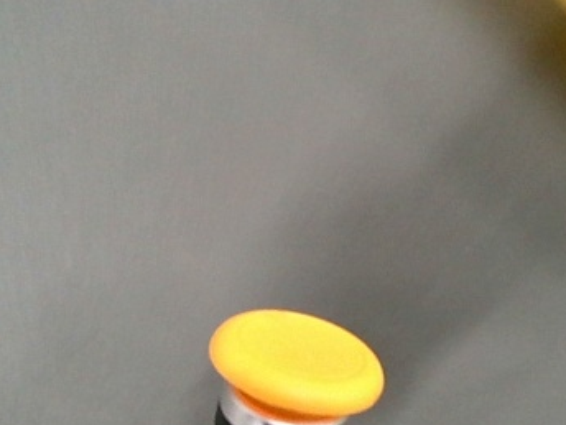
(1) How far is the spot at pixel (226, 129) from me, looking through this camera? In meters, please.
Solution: 0.205 meters, roughly.
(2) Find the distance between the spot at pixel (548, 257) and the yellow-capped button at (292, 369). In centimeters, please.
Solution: The distance is about 13.3 centimeters.
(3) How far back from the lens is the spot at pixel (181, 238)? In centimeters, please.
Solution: Roughly 21.1 centimeters from the viewpoint.
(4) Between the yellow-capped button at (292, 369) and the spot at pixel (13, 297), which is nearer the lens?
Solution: The yellow-capped button at (292, 369), I think.
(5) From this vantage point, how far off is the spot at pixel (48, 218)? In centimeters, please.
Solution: Looks like 20.6 centimeters.
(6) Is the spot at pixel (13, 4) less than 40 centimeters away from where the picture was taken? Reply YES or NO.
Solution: YES
